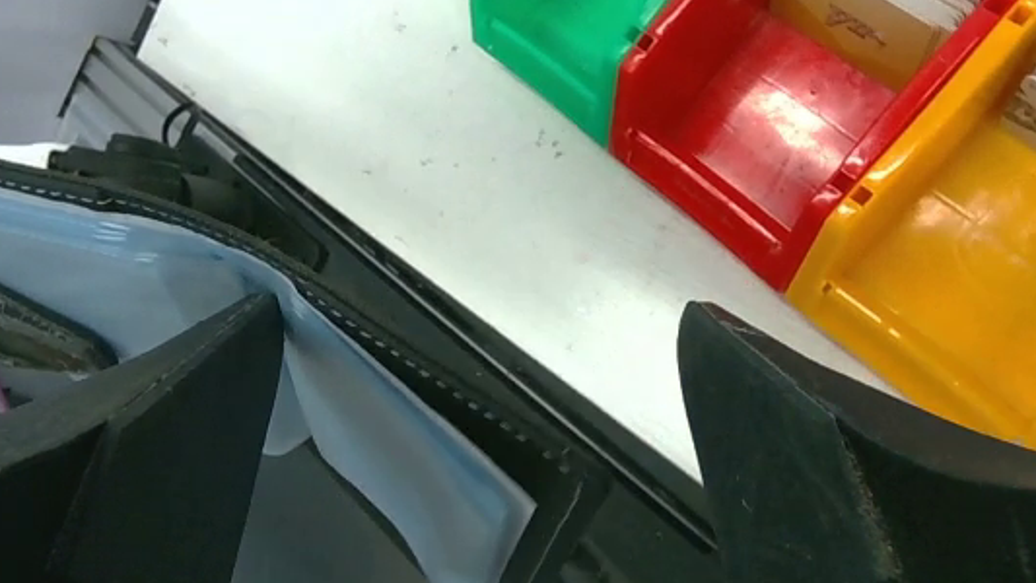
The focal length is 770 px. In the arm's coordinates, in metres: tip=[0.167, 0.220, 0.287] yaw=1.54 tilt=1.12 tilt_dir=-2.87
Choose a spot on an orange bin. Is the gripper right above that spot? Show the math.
Orange bin: at (963, 271)
Where the gripper would land: (780, 331)
Error right in the image: about 0.084 m
Error up in the image: about 0.028 m
Image right, in the arm's axes = (cos(yaw), sin(yaw)) = (cos(1.54), sin(1.54)) = (0.031, 1.000)
Image up, in the arm's axes = (-sin(yaw), cos(yaw)) = (-1.000, 0.031)
Move = error right * image right + error up * image up = 0.084 * (0.031, 1.000) + 0.028 * (-1.000, 0.031) = (-0.025, 0.085) m
Target = tip + move = (0.167, 0.220) + (-0.025, 0.085) = (0.142, 0.305) m
Distance to move = sqrt((-0.025)^2 + 0.085^2) = 0.089 m
Lined up (within 0.02 m)? 0.089 >= 0.02, so no
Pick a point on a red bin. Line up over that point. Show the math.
Red bin: at (757, 129)
Where the gripper would land: (780, 331)
Error right in the image: about -0.005 m
Error up in the image: about 0.108 m
Image right, in the arm's axes = (cos(yaw), sin(yaw)) = (cos(1.54), sin(1.54)) = (0.031, 1.000)
Image up, in the arm's axes = (-sin(yaw), cos(yaw)) = (-1.000, 0.031)
Move = error right * image right + error up * image up = -0.005 * (0.031, 1.000) + 0.108 * (-1.000, 0.031) = (-0.108, -0.002) m
Target = tip + move = (0.167, 0.220) + (-0.108, -0.002) = (0.059, 0.218) m
Distance to move = sqrt((-0.108)^2 + (-0.002)^2) = 0.108 m
Lined up before moving (within 0.02 m)? 0.108 >= 0.02, so no
